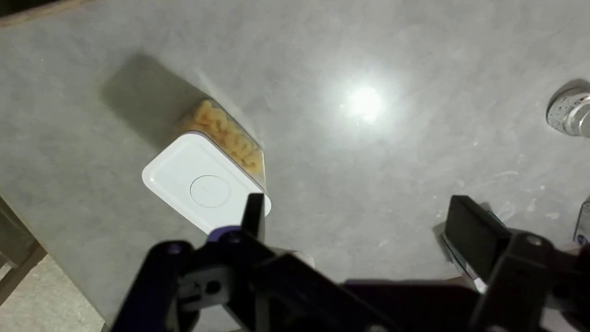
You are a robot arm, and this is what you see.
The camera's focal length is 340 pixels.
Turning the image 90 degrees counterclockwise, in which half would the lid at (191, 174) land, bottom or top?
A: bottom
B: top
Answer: A: bottom
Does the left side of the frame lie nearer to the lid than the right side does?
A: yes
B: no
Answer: A: yes
